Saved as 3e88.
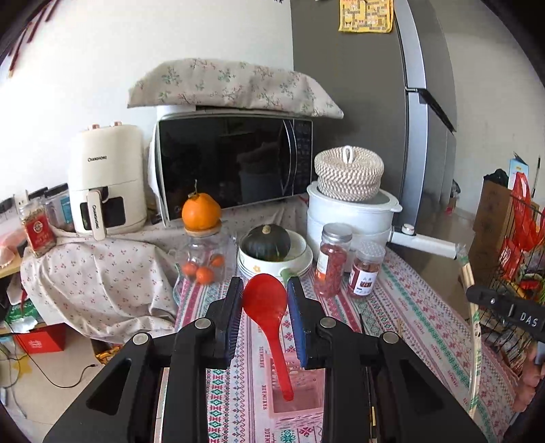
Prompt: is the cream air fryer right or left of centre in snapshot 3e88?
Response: left

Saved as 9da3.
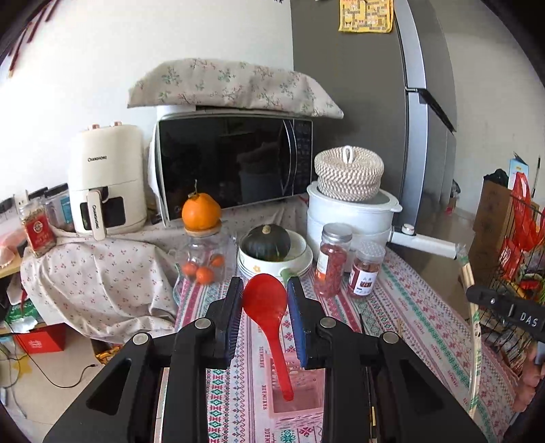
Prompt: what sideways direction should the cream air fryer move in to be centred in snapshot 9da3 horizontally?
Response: right

